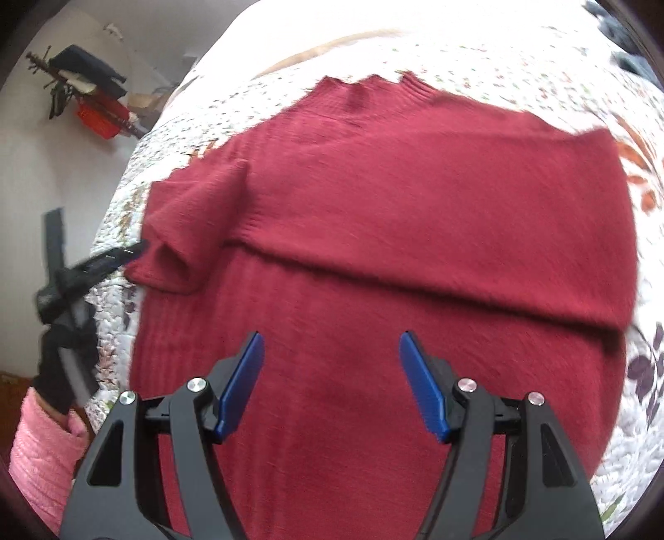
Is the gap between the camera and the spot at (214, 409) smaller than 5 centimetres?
No.
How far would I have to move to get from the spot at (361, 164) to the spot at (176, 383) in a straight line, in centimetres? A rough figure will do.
Approximately 26 centimetres.
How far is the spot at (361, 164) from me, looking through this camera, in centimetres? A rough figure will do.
Looks like 19 centimetres.
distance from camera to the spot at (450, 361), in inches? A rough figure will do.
That's 5 inches.
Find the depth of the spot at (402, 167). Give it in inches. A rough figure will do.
Approximately 7 inches.
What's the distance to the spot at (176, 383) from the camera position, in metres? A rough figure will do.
The depth is 0.20 metres.
